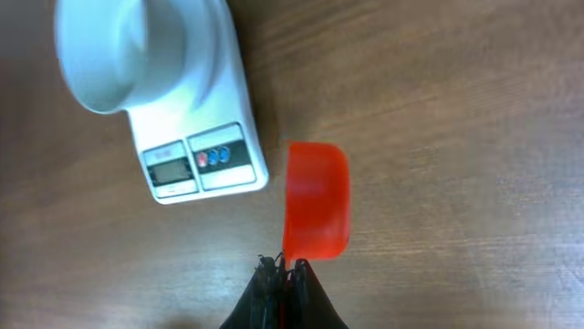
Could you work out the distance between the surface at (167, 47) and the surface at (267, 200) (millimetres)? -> 153 mm
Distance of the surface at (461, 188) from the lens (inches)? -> 8.0 in
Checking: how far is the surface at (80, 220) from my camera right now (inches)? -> 17.8 in
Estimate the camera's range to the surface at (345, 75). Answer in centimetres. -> 23.0 cm
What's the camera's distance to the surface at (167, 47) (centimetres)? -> 22.6 cm
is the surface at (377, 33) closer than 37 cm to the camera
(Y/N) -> Y
